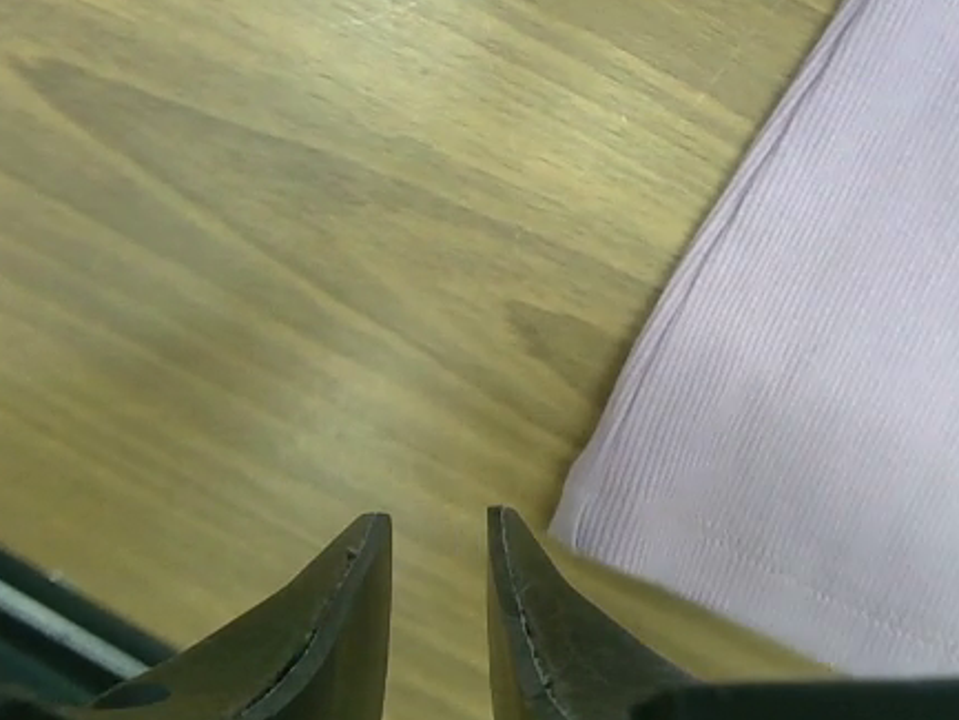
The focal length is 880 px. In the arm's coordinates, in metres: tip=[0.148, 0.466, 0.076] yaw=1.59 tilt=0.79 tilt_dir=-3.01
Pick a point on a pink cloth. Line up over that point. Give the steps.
Pink cloth: at (884, 441)
Spot straight below the gripper: (468, 486)
Error right in the picture ≈ 0.088 m
Error up in the picture ≈ 0.010 m
Picture right, in the arm's axes = (cos(yaw), sin(yaw)) = (cos(1.59), sin(1.59)) = (-0.019, 1.000)
Picture up, in the arm's axes = (-sin(yaw), cos(yaw)) = (-1.000, -0.019)
Move = error right × picture right + error up × picture up = 0.088 × (-0.019, 1.000) + 0.010 × (-1.000, -0.019) = (-0.012, 0.088) m
Target = tip + move = (0.148, 0.466) + (-0.012, 0.088) = (0.136, 0.554) m
Length of the move = √((-0.012)² + 0.088²) = 0.089 m
Lined up already (within 0.02 m)? 0.089 ≥ 0.02, so no
